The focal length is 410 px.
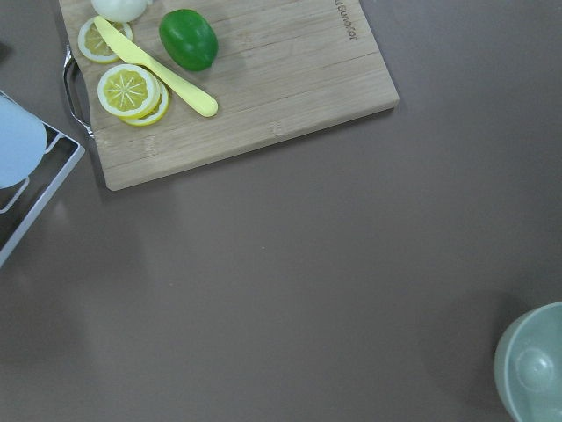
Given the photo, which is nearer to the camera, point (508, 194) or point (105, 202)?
point (105, 202)

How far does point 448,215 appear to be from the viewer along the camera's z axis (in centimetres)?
44.9

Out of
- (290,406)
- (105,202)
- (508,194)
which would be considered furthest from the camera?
(508,194)

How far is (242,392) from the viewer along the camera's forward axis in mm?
399

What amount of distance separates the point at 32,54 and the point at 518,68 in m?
0.568

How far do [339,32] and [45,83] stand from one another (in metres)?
0.334

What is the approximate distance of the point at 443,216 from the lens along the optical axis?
448 mm

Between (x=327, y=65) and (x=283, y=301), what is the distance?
26.5cm

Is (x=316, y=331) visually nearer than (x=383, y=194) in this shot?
Yes

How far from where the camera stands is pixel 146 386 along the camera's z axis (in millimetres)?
395

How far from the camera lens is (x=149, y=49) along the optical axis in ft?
1.470

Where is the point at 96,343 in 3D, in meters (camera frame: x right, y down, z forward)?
(-0.181, 0.127, 0.400)

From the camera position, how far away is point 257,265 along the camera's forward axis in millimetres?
425

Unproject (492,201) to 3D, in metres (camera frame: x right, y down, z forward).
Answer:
(0.235, -0.013, 0.456)

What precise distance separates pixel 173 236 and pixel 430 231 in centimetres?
27.5

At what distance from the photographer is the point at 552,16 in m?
0.511

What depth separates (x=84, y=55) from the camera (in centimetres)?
43.8

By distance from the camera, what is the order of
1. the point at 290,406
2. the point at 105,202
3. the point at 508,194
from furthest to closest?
1. the point at 508,194
2. the point at 105,202
3. the point at 290,406

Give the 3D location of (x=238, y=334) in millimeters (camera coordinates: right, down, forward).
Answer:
(-43, 121, 410)

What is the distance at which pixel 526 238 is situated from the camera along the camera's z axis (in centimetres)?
44.9

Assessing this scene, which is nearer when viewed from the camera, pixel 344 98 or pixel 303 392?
pixel 303 392

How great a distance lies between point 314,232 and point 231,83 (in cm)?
18.6

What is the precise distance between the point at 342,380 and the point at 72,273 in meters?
0.291
